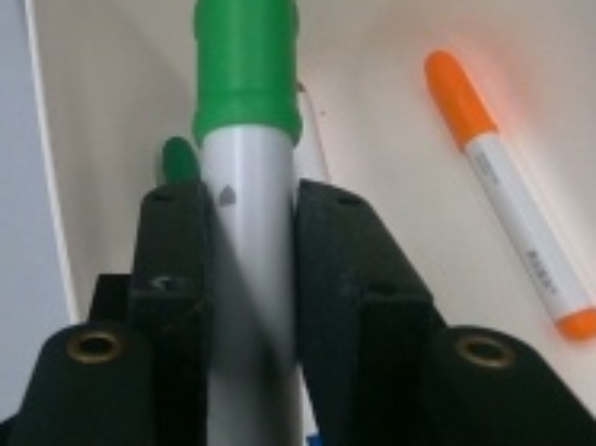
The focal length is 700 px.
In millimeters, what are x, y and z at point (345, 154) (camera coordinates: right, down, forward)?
(20, -31, 316)

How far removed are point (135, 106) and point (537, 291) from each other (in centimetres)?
17.5

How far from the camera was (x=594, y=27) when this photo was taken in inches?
10.02

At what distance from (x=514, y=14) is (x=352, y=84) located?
72mm

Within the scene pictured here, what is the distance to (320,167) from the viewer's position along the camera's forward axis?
0.31m

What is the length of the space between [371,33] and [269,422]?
0.815 feet

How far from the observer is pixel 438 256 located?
0.984ft

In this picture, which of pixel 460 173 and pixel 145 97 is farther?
pixel 460 173

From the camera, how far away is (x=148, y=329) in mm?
72

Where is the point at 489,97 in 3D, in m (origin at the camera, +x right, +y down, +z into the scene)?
(0.082, -0.055, 0.317)

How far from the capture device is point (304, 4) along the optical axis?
28.1 centimetres

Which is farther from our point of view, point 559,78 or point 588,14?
point 559,78

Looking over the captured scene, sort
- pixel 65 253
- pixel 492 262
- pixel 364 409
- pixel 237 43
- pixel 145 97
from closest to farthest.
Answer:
pixel 364 409 < pixel 237 43 < pixel 65 253 < pixel 145 97 < pixel 492 262

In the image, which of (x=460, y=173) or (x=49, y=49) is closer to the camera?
(x=49, y=49)

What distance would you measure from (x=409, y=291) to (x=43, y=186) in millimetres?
268

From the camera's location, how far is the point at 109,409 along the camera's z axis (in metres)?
0.06

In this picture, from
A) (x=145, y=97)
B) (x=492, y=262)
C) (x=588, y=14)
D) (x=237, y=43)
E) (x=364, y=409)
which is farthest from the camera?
(x=492, y=262)

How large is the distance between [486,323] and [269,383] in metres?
0.21

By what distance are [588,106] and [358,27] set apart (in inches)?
3.74

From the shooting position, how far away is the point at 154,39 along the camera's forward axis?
26.7 centimetres

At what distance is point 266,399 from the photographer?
8.9cm

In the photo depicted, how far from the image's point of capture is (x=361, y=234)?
0.09m

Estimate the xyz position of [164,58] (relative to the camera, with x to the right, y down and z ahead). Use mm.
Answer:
(-56, -68, 280)
